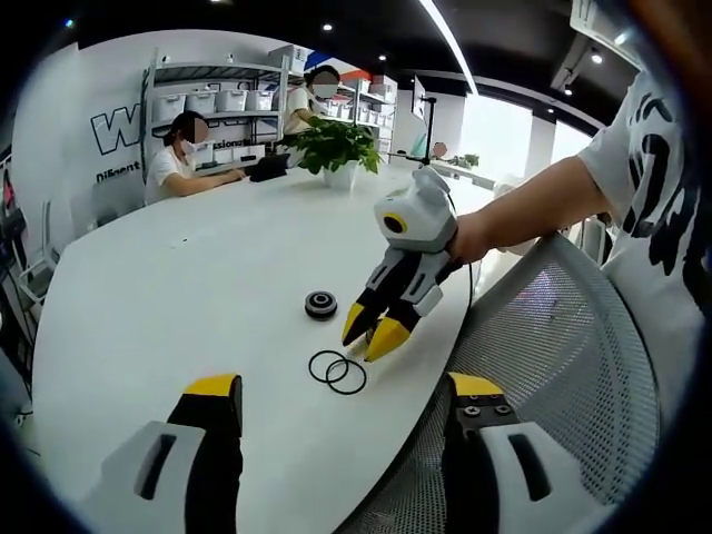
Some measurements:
depth reading for pixel (470, 334) (cm): 31.9
farther item, pixel (162, 193) vs pixel (401, 254): pixel (162, 193)
distance to pixel (350, 216) minus distance to pixel (253, 417) (cm): 47.4
pixel (247, 119) observed depth (cm): 229.4
